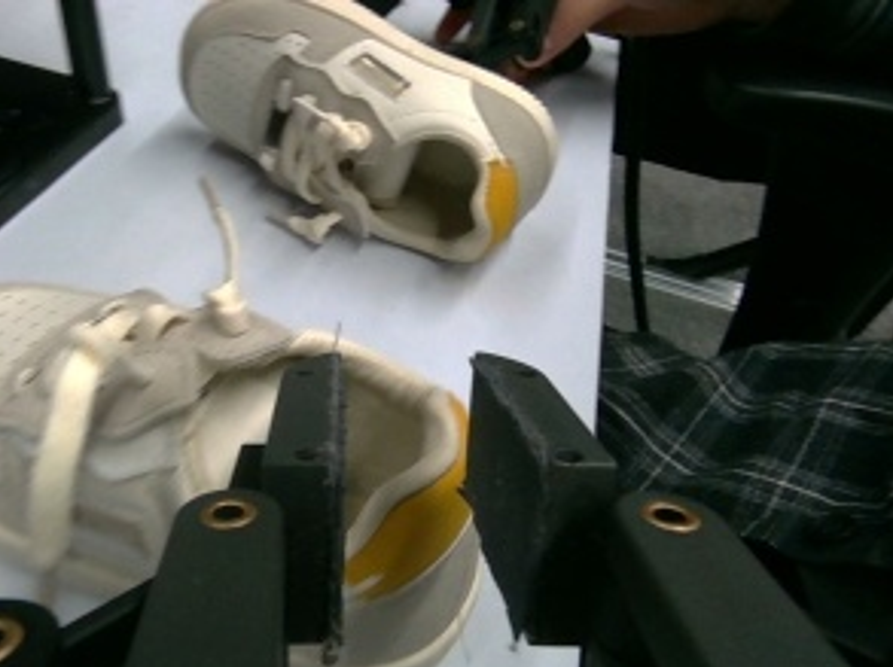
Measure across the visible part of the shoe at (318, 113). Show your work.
Physical span ~ 15.5 cm
Edge pixels: (185, 46), (522, 217)
Span in pixels = sqrt((522 - 185)**2 + (217 - 46)**2) = 378 px
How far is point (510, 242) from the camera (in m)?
0.289
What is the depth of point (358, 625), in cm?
11.7
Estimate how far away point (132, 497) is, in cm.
13.2
